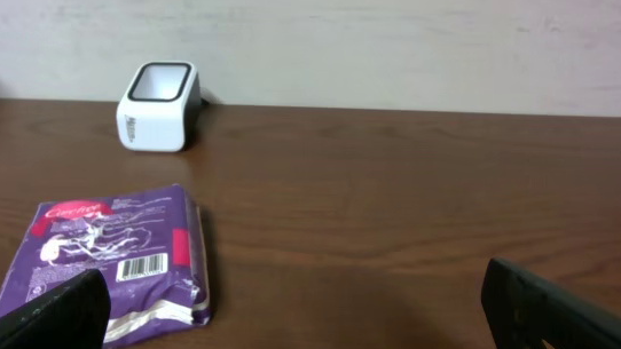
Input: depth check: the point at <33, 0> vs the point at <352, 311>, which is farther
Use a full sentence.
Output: Comparing how far the point at <33, 0> and the point at <352, 311> are from the camera, the farther is the point at <33, 0>.
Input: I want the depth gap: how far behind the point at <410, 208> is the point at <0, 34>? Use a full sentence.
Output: From the camera, the point at <0, 34> is more distant than the point at <410, 208> by 16.9 cm.
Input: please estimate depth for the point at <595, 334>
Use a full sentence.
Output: Relative to the camera, the point at <595, 334> sits at a depth of 6.7 cm.
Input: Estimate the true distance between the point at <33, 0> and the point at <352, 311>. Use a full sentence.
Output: From the point at <33, 0> to the point at <352, 311> it is 63.6 cm.
